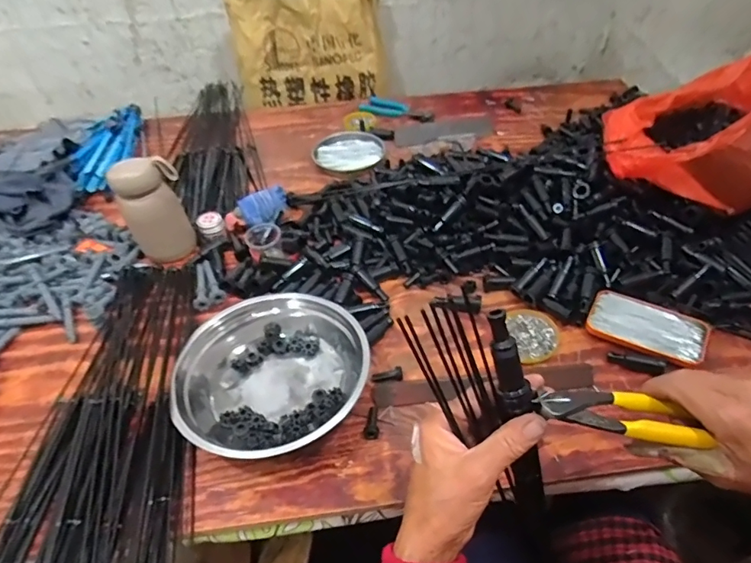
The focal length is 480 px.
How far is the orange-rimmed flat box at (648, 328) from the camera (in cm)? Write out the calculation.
Edge pixels: (590, 307), (706, 348)
True span ~ 16.0 cm
Span in pixels = sqrt((706 - 590)**2 + (348 - 307)**2) = 123 px
Depth = focal length * true span / span in pixels = 480 * 16.0 / 123 = 62.4 cm
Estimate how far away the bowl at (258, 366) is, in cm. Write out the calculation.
Edge pixels: (171, 375), (369, 375)
True span ~ 23.4 cm
Span in pixels = 369 - 171 = 198 px
Depth = focal length * true span / span in pixels = 480 * 23.4 / 198 = 56.7 cm
